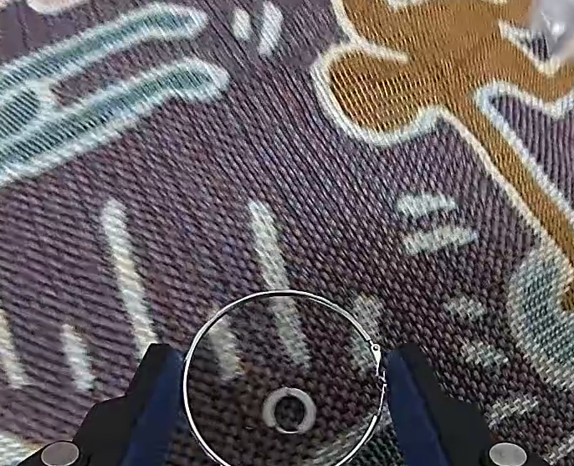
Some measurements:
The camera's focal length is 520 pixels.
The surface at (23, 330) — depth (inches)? 5.4 in, roughly.
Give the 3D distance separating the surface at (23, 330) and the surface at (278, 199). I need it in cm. 8.9 cm
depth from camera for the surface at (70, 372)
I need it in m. 0.132 m from the camera.
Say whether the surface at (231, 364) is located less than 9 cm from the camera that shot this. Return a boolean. False
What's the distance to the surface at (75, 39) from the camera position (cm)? Somewhere near 19.6 cm.
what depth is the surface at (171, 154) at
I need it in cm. 16.9 cm, roughly.
